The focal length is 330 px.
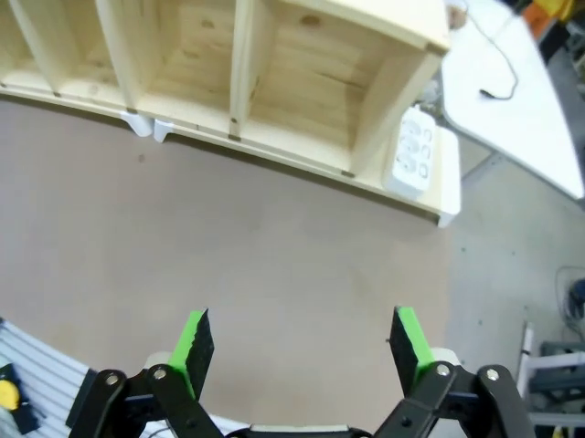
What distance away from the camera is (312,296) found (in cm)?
50.7

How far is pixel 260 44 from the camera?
38.5cm

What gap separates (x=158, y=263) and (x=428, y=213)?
490 millimetres

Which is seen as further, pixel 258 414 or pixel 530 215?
pixel 530 215

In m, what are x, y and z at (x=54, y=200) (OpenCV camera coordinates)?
(-0.418, -0.045, 0.473)

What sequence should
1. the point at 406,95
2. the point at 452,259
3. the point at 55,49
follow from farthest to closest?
the point at 452,259, the point at 55,49, the point at 406,95

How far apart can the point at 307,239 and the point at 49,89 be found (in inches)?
22.34

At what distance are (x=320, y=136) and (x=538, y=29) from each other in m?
3.611

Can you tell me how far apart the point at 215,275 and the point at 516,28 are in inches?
67.49

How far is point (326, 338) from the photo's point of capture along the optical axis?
48.7 cm

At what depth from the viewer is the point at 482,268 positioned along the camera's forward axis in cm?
168.9

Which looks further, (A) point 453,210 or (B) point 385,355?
(A) point 453,210

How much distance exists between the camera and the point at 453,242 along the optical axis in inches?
67.33

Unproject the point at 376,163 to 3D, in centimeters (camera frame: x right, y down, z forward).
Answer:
(14.3, -10.7, 55.2)

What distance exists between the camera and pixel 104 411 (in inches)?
2.83

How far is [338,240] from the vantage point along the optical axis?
54.7 cm

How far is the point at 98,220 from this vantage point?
48.0 centimetres

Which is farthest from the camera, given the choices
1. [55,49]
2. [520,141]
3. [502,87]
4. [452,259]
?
[452,259]

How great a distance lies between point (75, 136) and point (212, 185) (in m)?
0.300

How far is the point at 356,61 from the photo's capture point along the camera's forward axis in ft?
1.675

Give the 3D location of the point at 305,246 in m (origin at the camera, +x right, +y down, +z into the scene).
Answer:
(0.020, 0.034, 0.533)

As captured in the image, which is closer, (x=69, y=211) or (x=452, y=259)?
(x=69, y=211)

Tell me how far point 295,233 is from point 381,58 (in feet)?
1.072
